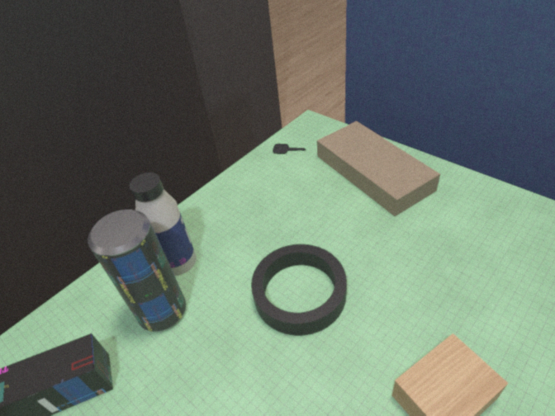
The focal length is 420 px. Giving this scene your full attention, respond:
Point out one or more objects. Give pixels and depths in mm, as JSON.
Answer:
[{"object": "key", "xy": [285, 148], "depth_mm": 638}, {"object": "can", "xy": [138, 268], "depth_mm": 366}, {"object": "block", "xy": [448, 383], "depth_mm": 340}]

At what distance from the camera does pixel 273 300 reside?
45.2 cm

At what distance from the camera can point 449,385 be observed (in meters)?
0.339

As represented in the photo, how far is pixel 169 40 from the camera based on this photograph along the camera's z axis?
0.818 m

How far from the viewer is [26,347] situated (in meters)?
0.442

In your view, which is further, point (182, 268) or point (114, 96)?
point (114, 96)

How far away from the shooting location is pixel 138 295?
1.272ft

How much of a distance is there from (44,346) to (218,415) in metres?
0.207

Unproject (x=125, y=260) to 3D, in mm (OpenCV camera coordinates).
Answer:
(-127, 44, 354)

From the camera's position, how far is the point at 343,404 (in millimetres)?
368

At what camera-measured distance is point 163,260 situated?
393 mm

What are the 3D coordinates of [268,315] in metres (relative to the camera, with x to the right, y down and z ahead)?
(-0.009, 0.106, 0.413)

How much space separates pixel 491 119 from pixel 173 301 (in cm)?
53.9

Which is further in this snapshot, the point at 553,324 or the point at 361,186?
the point at 361,186

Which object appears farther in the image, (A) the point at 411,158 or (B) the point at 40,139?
(B) the point at 40,139

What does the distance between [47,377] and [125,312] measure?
0.343ft

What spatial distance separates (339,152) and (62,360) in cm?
40.2

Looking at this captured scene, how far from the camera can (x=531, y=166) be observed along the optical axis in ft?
2.105
